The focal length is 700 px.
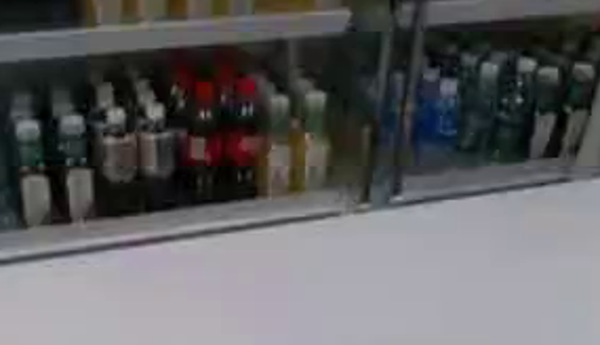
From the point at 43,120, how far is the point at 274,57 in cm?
47.5

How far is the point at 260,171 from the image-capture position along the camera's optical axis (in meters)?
1.284

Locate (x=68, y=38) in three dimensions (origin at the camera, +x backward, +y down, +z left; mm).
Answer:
(-1041, -203, 351)

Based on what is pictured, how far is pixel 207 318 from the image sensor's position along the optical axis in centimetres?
34.4

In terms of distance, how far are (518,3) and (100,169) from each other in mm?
787

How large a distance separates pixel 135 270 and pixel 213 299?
51mm

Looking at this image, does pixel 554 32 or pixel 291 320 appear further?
pixel 554 32

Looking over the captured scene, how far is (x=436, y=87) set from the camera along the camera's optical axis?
4.535ft

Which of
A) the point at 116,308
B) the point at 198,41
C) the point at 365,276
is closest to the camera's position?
the point at 116,308

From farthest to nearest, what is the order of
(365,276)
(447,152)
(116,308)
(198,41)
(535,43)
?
1. (535,43)
2. (447,152)
3. (198,41)
4. (365,276)
5. (116,308)

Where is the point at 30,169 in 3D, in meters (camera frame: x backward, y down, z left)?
(-1.115, -0.008, 0.448)

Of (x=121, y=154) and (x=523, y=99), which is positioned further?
(x=523, y=99)

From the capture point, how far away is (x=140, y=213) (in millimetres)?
1223

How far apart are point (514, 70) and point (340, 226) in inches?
42.63

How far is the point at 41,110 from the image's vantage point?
1.189m

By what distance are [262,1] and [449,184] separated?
1.675 feet

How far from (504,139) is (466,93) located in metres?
0.137

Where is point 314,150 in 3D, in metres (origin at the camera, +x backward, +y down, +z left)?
(-1.307, -0.038, -0.022)

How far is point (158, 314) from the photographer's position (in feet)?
1.129

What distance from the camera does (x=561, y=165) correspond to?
1505 millimetres

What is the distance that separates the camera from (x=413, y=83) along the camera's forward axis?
3.911ft

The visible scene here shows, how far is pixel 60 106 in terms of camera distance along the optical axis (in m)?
1.180

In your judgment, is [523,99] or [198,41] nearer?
[198,41]
